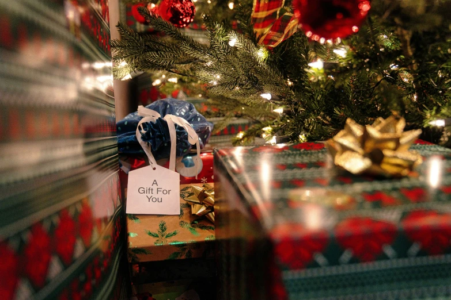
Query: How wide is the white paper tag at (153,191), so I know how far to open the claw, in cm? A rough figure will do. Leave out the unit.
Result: 7
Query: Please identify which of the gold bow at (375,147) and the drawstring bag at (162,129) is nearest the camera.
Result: gold bow
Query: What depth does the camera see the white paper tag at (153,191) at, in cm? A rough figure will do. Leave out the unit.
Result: 62
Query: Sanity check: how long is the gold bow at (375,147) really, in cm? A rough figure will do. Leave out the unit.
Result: 8
